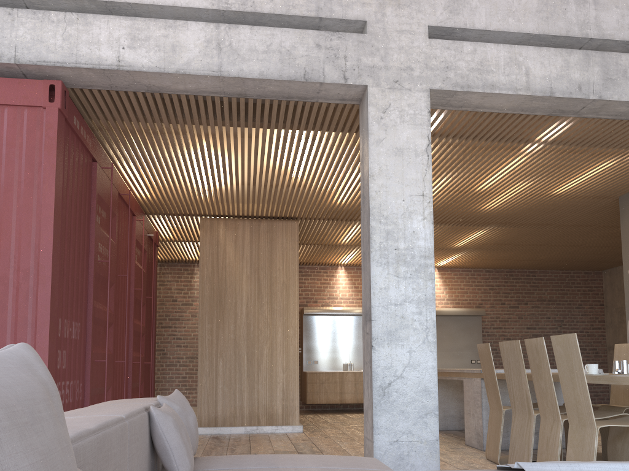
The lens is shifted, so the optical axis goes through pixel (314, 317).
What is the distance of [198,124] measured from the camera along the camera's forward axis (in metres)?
5.10

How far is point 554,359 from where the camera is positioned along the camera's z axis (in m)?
12.8

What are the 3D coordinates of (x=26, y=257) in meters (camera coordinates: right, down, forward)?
(-2.17, -0.45, 4.05)

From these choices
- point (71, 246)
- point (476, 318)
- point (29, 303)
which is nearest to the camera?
point (29, 303)

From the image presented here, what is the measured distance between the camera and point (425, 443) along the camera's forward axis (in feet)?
13.7

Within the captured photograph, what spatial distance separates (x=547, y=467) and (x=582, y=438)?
171 centimetres

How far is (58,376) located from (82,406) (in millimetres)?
734

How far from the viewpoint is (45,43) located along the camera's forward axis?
4.10m

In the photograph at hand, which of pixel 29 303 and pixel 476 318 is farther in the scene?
pixel 476 318

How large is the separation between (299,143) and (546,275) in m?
9.42

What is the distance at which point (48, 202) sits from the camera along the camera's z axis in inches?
161

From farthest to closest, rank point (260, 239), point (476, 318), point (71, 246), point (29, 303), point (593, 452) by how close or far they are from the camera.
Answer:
point (476, 318) > point (260, 239) > point (71, 246) > point (29, 303) > point (593, 452)

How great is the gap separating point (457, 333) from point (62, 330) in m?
9.35

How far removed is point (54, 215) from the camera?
4115 mm

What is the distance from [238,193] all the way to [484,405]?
409cm

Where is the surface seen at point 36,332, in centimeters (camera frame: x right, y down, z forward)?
(-206, 12, 399)

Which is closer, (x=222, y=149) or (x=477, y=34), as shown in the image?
(x=477, y=34)

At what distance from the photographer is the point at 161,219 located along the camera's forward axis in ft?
27.8

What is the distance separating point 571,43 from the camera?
15.7 ft

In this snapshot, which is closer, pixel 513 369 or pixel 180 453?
pixel 180 453

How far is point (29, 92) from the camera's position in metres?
4.15

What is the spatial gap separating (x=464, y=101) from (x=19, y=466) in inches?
192

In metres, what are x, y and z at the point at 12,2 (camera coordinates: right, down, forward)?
(-2.36, -2.46, 4.21)
